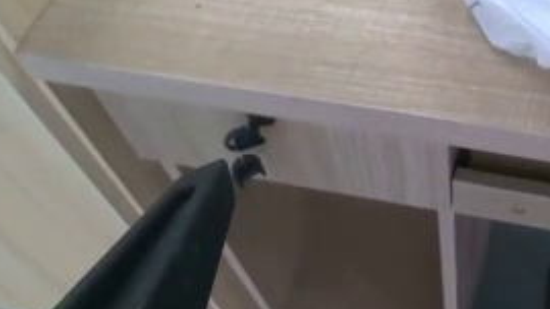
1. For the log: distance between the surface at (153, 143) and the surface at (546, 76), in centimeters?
approx 34.3 cm
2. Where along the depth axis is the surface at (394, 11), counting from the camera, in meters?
Looks like 0.493 m.
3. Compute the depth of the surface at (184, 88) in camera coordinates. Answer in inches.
The depth is 19.7 in.
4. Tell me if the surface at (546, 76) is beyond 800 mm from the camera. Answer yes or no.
No.
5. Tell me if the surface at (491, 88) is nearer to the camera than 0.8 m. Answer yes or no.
Yes.
